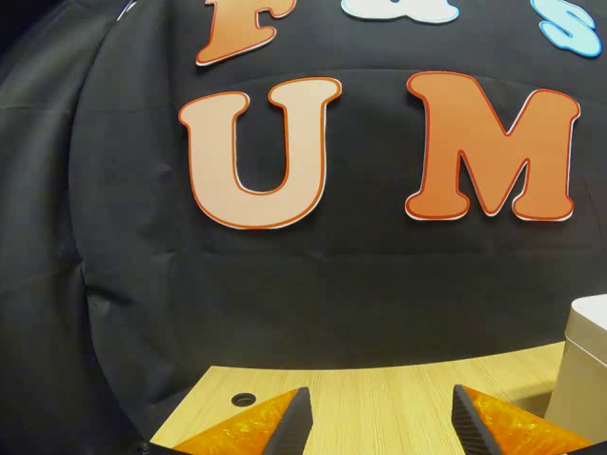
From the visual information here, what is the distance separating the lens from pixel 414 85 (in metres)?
0.457

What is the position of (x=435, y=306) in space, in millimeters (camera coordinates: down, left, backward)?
(169, -249, -521)

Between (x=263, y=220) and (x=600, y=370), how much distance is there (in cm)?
55.2

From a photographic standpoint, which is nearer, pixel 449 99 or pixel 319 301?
pixel 449 99

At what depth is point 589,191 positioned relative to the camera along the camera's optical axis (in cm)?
41.9

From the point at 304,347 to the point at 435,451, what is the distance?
0.348 m

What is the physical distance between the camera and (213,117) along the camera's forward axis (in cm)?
51.9

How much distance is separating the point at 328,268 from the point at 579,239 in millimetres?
531

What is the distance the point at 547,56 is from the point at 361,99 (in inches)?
17.16

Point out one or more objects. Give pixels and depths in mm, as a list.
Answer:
- black cloth wall (379,293): 532 mm
- wooden desk (379,445): 338 mm

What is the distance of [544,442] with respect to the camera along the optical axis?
5.3cm

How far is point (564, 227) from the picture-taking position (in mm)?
443

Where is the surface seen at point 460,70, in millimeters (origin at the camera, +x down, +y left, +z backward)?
(-341, -260, -438)

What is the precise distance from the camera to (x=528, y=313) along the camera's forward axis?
1.596 ft

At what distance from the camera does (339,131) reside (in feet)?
1.617

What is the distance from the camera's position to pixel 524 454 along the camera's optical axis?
51 millimetres

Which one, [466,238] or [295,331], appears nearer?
[466,238]
